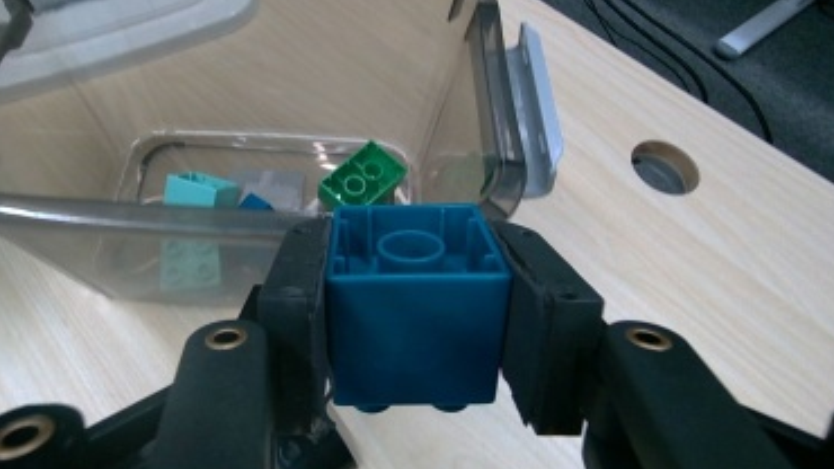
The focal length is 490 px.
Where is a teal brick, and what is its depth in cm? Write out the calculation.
Location: (201, 190)
Edge pixels: (165, 189), (237, 189)
Apparent size = 237 - 165 = 72 px
True size ≈ 4.2 cm
Distance from the camera = focal length * true size / apparent size = 490 * 4.2 / 72 = 28.6 cm
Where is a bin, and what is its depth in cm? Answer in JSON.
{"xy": [59, 210], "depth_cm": 16.2}
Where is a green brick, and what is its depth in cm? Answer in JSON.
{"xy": [364, 177], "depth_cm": 31.0}
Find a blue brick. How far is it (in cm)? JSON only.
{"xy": [415, 316], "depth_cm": 8.7}
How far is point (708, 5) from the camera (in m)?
1.569
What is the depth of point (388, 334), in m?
0.088
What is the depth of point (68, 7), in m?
0.253
